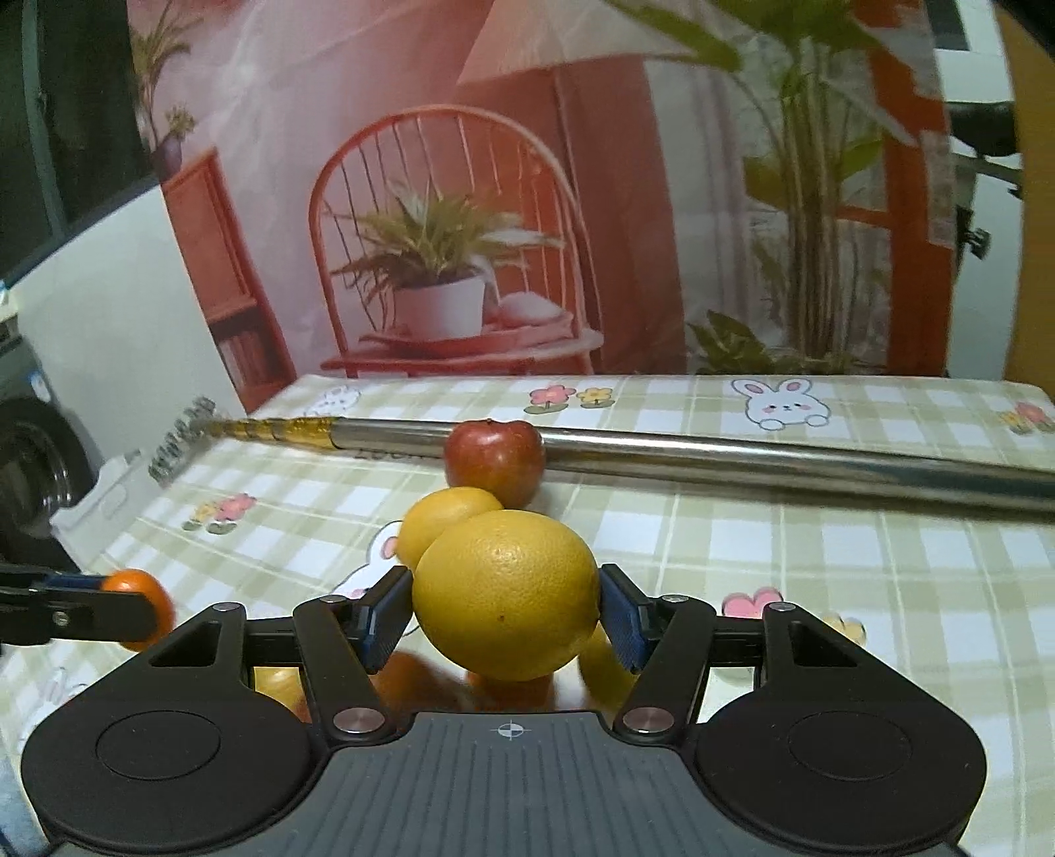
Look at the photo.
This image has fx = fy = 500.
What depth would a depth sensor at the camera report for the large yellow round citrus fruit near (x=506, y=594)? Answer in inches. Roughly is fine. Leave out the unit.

5

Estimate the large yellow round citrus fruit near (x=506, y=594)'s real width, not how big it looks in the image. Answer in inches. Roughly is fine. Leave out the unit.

2

